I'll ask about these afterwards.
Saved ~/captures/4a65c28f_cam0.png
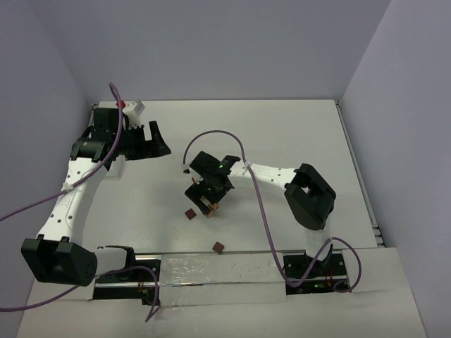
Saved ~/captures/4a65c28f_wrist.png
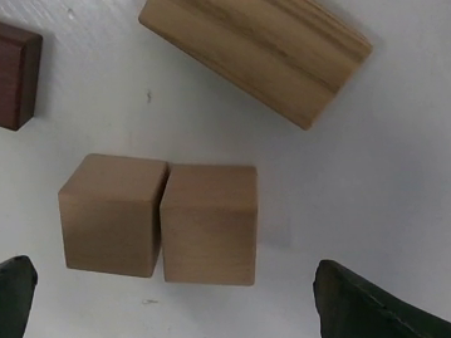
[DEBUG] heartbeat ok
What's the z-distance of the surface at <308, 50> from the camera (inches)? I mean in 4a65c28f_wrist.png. roughly 5.6 in
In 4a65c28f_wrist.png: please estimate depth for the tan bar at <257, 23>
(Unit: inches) roughly 5.5 in
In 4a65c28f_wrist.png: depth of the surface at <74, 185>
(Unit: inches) roughly 6.1 in
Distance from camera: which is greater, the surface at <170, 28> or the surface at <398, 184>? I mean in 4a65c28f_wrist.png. the surface at <398, 184>
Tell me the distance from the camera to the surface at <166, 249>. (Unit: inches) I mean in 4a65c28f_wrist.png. roughly 6.1 in
